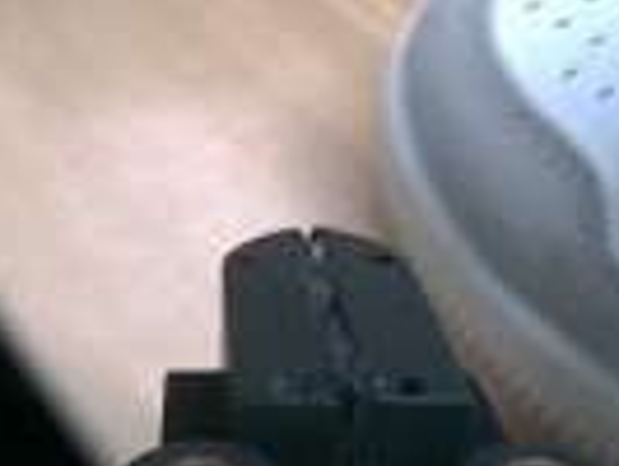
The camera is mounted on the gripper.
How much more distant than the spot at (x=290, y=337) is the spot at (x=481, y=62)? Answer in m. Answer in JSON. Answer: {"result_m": 0.048}
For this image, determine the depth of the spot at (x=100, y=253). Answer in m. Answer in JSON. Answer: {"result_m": 0.155}
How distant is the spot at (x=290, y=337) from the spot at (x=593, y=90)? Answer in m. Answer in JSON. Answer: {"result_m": 0.058}
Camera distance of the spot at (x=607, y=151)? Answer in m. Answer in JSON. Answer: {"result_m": 0.119}
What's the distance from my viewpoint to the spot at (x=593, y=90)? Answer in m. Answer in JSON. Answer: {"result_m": 0.123}
